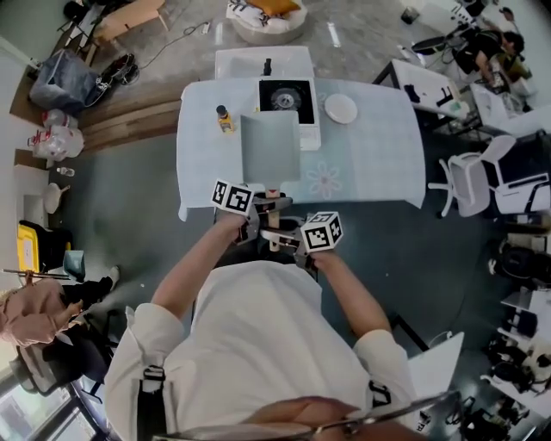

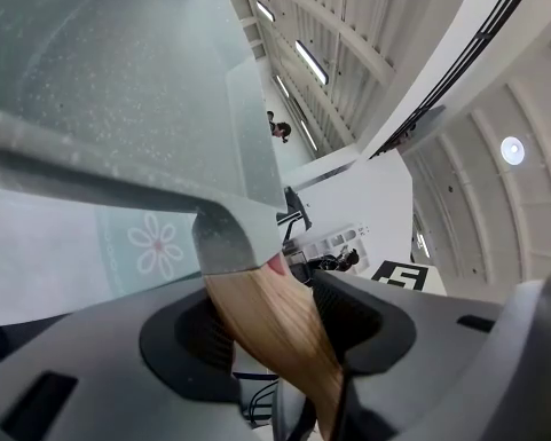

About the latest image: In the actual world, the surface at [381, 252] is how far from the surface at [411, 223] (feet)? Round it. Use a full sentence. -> The actual distance between the surface at [381, 252] and the surface at [411, 223] is close to 3 ft.
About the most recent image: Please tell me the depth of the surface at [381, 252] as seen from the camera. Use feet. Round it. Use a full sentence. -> From where the picture was taken, the surface at [381, 252] is about 11 ft away.
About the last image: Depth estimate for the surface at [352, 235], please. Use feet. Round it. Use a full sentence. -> In camera coordinates, the surface at [352, 235] has a depth of 11 ft.
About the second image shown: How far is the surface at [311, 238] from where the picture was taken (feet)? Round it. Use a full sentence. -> From the lens, the surface at [311, 238] is about 12 ft away.
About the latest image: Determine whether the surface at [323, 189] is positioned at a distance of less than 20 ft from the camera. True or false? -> True.
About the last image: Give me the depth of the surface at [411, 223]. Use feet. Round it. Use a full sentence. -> The surface at [411, 223] lies at roughly 11 ft from the camera.
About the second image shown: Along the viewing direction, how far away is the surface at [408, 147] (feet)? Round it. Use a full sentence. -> From where the picture was taken, the surface at [408, 147] is about 14 ft away.
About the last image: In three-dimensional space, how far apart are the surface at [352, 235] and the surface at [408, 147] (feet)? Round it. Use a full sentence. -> The distance separating the surface at [352, 235] and the surface at [408, 147] is roughly 12 ft.
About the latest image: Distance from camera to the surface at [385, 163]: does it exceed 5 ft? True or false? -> True.
